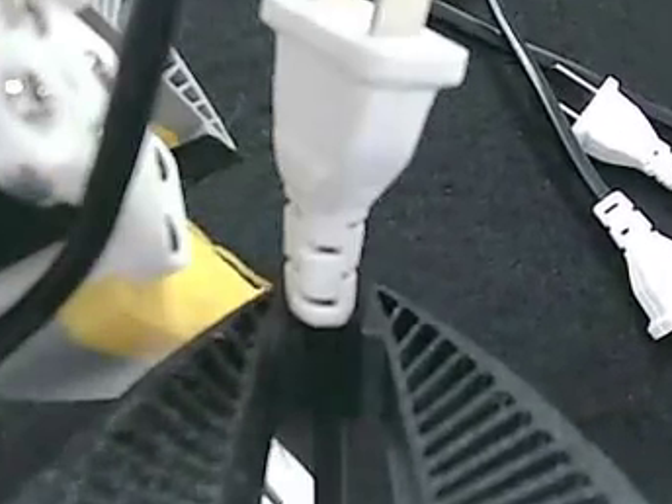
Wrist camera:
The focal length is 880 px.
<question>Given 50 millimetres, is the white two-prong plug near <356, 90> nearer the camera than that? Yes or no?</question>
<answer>no</answer>
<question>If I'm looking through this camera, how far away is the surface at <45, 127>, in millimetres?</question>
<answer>about 85 millimetres</answer>
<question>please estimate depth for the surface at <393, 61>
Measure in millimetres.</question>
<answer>about 88 millimetres</answer>
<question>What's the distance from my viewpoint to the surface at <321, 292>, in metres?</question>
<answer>about 0.110 metres</answer>
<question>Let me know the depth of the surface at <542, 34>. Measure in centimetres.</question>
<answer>about 26.7 centimetres</answer>
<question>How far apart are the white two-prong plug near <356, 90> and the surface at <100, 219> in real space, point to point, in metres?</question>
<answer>about 0.029 metres</answer>
